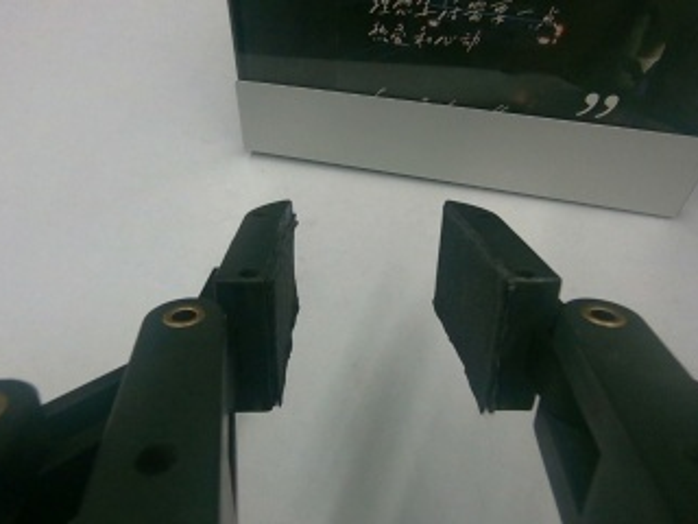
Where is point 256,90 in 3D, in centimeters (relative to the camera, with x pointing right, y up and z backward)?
(-3.4, 6.3, -17.3)

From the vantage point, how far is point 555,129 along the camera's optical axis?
0.154 m

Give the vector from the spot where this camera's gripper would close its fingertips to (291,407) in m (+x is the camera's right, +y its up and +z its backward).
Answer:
(-0.019, -0.046, -0.028)

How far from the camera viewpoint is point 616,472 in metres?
0.056

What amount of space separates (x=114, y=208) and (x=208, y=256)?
4.9 centimetres

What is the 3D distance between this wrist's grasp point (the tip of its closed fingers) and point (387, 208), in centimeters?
6.9

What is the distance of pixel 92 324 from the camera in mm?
155

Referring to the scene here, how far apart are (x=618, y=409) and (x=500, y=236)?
4.0cm

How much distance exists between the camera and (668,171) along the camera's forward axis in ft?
0.504

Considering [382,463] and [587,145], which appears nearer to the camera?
[382,463]

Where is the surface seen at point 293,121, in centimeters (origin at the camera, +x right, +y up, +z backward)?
(-2.1, 5.3, -17.7)

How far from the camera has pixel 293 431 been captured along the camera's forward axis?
0.433 feet

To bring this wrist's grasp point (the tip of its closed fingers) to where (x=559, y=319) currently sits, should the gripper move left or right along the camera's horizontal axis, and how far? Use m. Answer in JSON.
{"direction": "right", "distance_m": 0.032}

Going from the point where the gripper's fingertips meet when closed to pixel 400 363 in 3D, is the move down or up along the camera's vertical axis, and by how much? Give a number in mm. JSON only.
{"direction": "down", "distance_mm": 35}

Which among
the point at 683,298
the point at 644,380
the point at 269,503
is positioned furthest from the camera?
the point at 683,298

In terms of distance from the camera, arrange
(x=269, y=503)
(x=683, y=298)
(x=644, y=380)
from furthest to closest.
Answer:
(x=683, y=298)
(x=269, y=503)
(x=644, y=380)

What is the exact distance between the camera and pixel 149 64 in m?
0.235

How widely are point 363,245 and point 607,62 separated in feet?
0.300

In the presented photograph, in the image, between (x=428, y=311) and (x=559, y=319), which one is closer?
(x=559, y=319)

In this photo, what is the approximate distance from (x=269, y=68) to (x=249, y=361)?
0.395 feet

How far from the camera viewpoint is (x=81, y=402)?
0.064 m

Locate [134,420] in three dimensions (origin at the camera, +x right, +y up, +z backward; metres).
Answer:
(-0.025, -0.019, -0.055)

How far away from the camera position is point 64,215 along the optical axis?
0.183 m

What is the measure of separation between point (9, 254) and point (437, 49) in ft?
0.556

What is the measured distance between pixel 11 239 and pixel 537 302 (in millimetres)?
190

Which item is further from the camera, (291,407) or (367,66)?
(367,66)

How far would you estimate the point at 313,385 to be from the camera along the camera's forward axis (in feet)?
0.456
